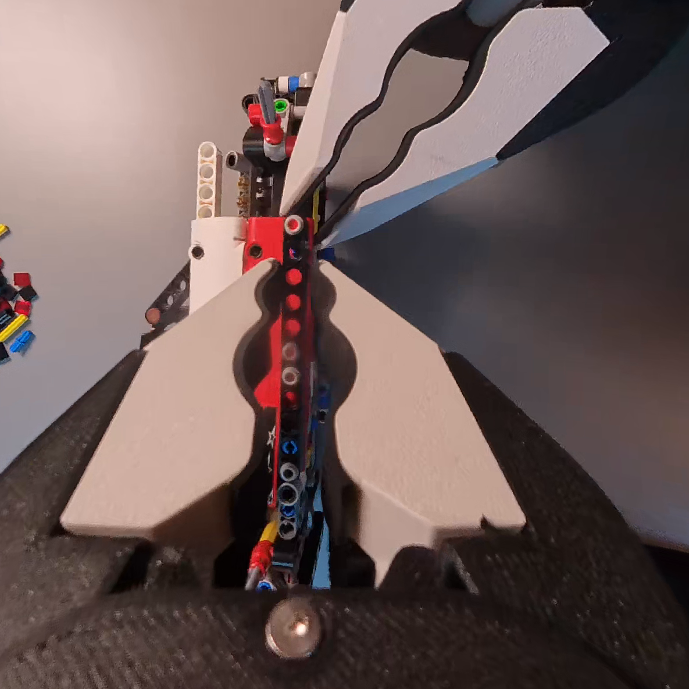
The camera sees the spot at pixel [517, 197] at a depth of 27.1 cm.
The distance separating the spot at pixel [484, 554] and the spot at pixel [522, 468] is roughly 1.7 cm.
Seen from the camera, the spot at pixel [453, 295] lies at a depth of 27.7 cm.
